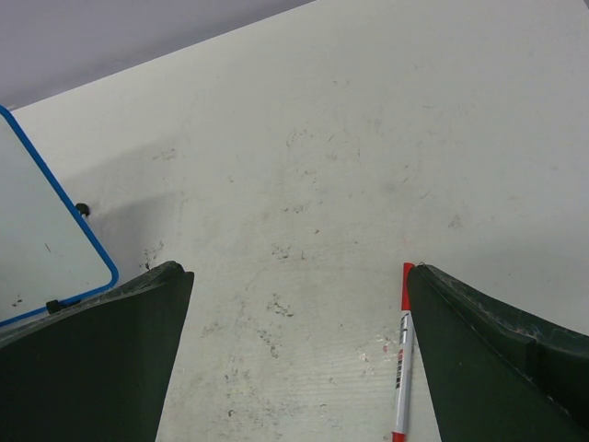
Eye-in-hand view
Operator: How far is the whiteboard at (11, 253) displaced sideways from the gripper fingers?
A) 31.2 centimetres right
B) 31.2 centimetres left
Robot: B
Operator: How far is the marker displaced sideways from the gripper fingers?
A) 8.6 centimetres right
B) 8.6 centimetres left
Robot: A
Operator: How far should the end effector advance along its axis to be level with the whiteboard?
A) 28.8 centimetres
B) 50.7 centimetres
C) 16.4 centimetres
Robot: C
